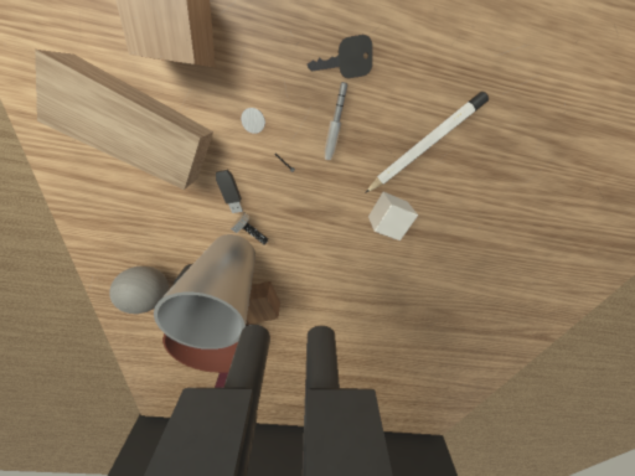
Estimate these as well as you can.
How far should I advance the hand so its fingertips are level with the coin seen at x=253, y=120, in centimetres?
16.8
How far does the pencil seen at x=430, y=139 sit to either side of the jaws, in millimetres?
right 118
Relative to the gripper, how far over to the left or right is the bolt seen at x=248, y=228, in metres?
left 0.061
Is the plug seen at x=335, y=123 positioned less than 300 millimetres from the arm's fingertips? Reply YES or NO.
YES
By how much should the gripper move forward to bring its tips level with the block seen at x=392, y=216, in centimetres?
14.0
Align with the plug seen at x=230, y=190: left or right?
left
